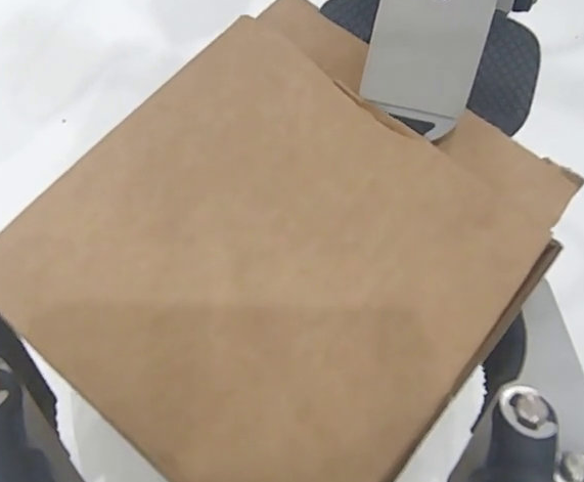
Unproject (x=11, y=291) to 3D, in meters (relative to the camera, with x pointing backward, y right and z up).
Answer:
(-0.086, -0.051, -0.009)

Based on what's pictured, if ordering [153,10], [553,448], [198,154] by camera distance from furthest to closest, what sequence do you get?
[153,10], [198,154], [553,448]

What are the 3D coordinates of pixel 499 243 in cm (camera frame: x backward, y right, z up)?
(-9.5, 3.9, 0.0)

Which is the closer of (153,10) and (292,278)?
(292,278)

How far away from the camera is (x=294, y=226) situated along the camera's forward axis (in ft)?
0.307

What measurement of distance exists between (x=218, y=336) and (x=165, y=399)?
0.54 inches

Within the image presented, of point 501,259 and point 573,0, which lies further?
point 573,0

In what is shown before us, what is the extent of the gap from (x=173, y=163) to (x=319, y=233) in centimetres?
3.3

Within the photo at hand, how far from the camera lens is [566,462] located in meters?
0.079

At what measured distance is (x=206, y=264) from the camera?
0.089 metres

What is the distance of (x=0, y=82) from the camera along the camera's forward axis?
19.9 centimetres

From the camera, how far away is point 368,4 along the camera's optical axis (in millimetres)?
127

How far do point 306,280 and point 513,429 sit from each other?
0.137 ft

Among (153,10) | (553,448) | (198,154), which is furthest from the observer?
(153,10)

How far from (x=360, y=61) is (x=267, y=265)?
0.055 metres

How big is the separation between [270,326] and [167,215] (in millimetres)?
29

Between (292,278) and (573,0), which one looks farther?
(573,0)

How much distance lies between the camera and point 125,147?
9.9 cm

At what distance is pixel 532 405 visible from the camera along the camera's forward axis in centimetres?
8.3

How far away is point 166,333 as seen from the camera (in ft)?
0.277

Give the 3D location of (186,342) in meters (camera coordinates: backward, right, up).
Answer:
(-0.084, -0.018, -0.018)

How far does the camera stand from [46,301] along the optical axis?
85mm

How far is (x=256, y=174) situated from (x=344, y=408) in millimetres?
47
